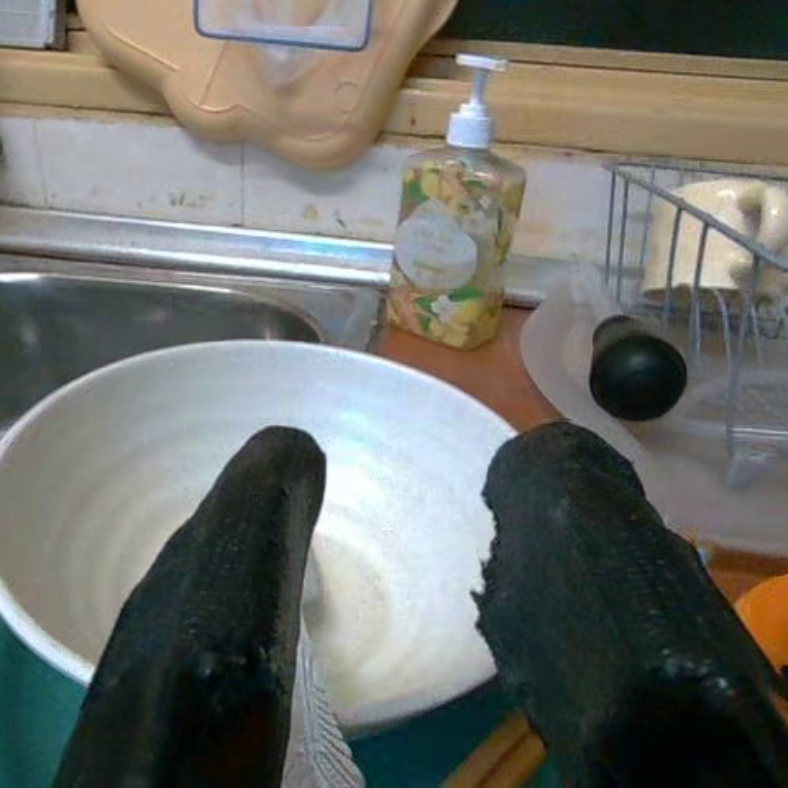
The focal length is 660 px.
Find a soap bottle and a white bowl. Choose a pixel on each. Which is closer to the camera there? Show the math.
Soap bottle: pixel (463, 192), depth: about 41.9 cm
White bowl: pixel (110, 463), depth: about 22.7 cm
Depths: 22.7 < 41.9
Closer: white bowl
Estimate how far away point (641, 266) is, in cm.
51.3
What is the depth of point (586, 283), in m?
0.51
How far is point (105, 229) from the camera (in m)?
0.59
